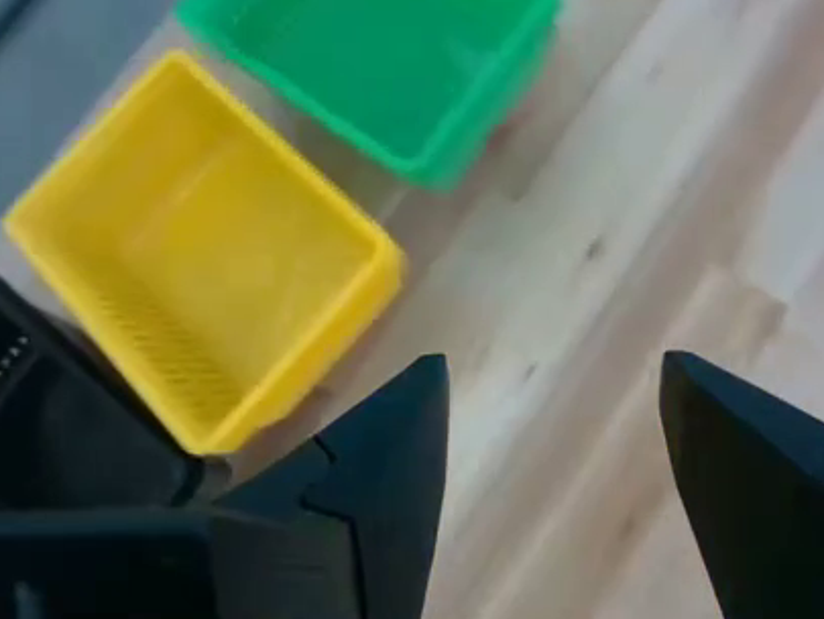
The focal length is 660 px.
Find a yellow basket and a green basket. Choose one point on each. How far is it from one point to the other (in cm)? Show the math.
Yellow basket: at (216, 263), depth ≈ 37.4 cm
Green basket: at (385, 11), depth ≈ 37.5 cm
Difference across the image ≈ 17.3 cm
Depth difference = 37.5 − 37.4 = 0.1 cm
Distance = √(difference across the image² + depth difference²) = √(17.3² + 0.1²) = 17.3 cm
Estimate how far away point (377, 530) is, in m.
0.066
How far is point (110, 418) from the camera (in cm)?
35.0
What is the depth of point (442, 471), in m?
0.097
